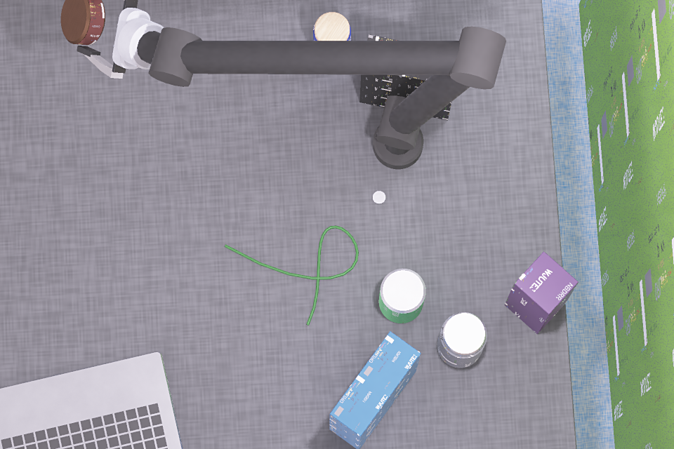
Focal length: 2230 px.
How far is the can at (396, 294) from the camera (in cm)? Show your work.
True size ≈ 7.0 cm
Opposite edges: (380, 292), (423, 299)
Size in the image = √((423 - 380)² + (299 - 292)²) = 44 px
Depth = focal length · true size / size in the image = 2230 · 7.0 / 44 = 354.8 cm
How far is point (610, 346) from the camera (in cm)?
449.0
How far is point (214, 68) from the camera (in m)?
3.296
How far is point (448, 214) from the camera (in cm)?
375.0
